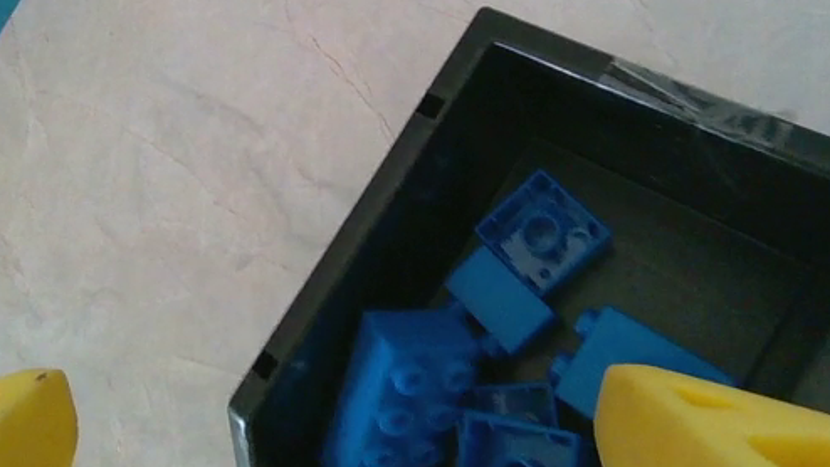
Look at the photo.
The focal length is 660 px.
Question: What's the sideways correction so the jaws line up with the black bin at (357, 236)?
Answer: Maybe 0.3 inches right.

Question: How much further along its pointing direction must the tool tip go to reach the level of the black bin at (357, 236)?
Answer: 3.8 inches or so.

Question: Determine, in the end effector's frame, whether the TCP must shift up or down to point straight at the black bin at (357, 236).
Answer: It's down in the gripper's frame.

